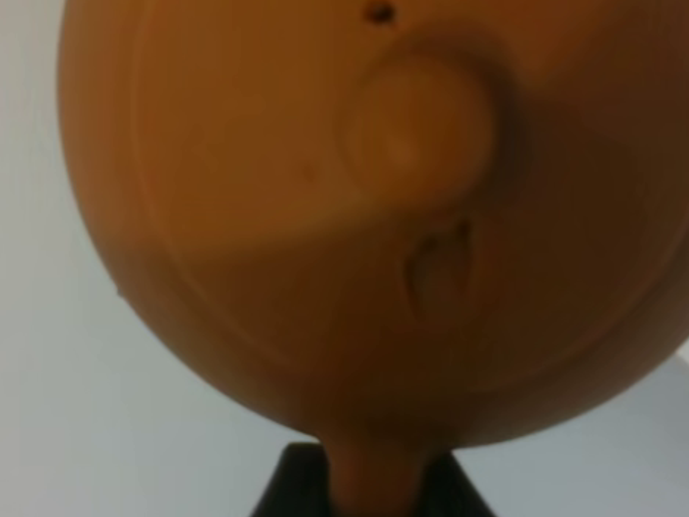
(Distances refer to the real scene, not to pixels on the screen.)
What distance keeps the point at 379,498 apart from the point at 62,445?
1.051ft

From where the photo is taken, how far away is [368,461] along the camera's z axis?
104mm

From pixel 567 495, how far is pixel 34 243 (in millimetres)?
268

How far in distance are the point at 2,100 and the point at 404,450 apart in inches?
12.08

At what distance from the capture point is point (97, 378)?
39.3 cm

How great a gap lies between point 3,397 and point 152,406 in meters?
0.062

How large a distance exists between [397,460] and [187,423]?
0.309 meters

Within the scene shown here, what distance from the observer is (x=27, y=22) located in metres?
0.354

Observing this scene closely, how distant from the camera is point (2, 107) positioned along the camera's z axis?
14.27 inches

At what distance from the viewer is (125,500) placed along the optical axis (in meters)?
0.396

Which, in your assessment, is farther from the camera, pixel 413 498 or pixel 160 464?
pixel 160 464

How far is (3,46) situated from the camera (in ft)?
1.168

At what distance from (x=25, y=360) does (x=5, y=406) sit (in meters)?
0.022

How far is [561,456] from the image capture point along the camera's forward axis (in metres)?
0.425

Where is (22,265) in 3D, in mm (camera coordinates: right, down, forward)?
(-134, 3, 376)

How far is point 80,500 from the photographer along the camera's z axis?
393mm

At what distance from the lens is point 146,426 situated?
39.7 centimetres

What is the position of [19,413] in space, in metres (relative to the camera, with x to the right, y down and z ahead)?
(-0.140, 0.067, 0.388)

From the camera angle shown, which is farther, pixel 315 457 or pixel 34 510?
pixel 34 510

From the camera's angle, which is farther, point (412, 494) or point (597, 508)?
point (597, 508)

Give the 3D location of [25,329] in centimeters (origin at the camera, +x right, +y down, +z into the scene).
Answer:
(-13.5, 3.0, 38.2)
